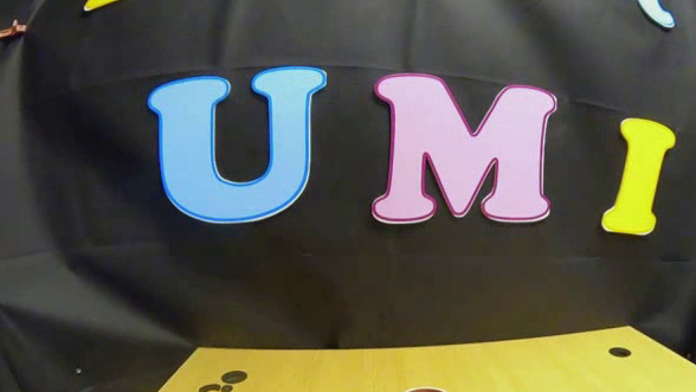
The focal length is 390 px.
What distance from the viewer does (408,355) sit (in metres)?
0.704

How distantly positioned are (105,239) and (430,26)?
31.01 inches

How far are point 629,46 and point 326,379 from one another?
3.401 feet

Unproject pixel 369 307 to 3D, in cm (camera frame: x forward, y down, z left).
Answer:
(72.7, 25.2, -4.1)

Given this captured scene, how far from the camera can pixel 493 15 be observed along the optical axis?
25.32 inches

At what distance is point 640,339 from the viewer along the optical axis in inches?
25.83

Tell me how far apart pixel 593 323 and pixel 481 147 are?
1.861 ft

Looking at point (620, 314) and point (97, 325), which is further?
point (620, 314)

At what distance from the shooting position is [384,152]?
0.682m

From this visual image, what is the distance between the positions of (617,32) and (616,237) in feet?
1.814

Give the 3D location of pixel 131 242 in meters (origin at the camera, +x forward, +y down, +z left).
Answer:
(0.684, 0.079, 0.446)

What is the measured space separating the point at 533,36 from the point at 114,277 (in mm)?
1015

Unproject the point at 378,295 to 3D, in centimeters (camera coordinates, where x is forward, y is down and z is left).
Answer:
(72.3, 22.2, -5.8)

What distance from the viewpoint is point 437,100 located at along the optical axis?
667 mm

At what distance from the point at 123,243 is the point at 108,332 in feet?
0.707

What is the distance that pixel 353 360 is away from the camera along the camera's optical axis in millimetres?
694

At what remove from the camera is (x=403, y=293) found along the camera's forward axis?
0.721 metres

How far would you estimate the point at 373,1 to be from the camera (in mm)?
646

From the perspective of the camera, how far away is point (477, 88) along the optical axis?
0.663m
